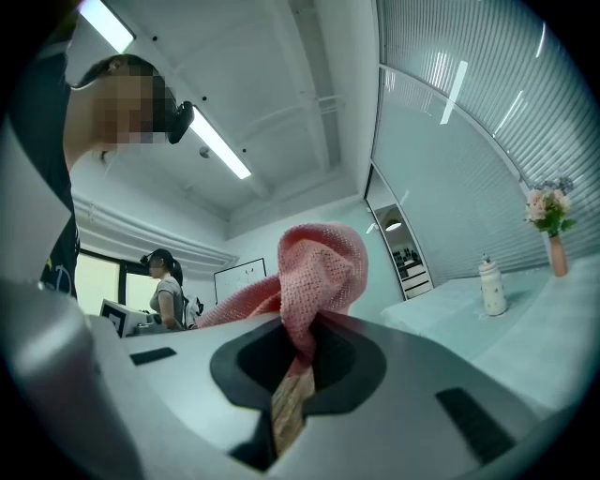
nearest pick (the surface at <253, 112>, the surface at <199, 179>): the surface at <253, 112>
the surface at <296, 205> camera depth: 2.8 meters
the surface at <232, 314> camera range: 0.1 meters
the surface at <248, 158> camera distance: 2.2 meters
